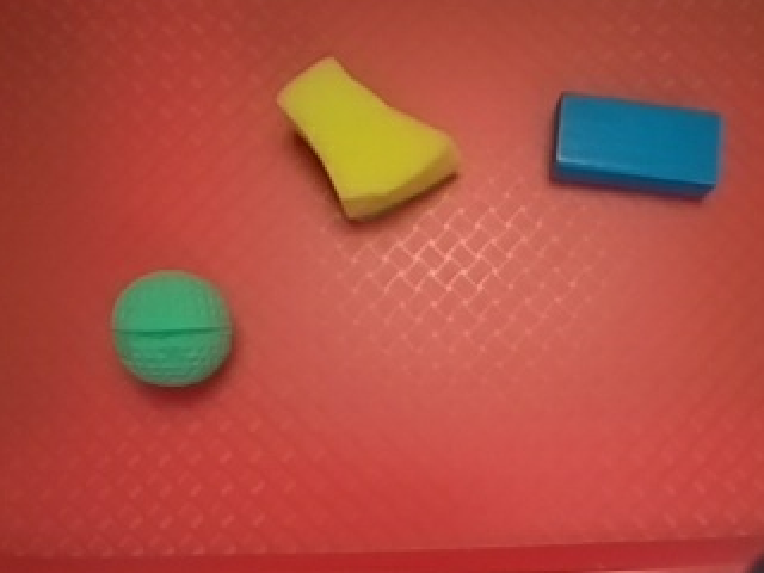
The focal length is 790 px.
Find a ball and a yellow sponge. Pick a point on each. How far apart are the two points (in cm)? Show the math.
Ball: pixel (173, 330), depth ≈ 24.8 cm
Yellow sponge: pixel (364, 137), depth ≈ 26.1 cm
Difference in the image plane ≈ 8.8 cm
Depth difference = 26.1 - 24.8 = 1.3 cm
Distance = √(difference in the image plane² + depth difference²) = √(8.8² + 1.3²) = 8.9 cm
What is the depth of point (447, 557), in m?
0.272
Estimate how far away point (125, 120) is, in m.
0.287
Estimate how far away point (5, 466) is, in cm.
27.4
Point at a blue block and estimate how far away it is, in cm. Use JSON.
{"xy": [636, 144], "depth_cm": 28.0}
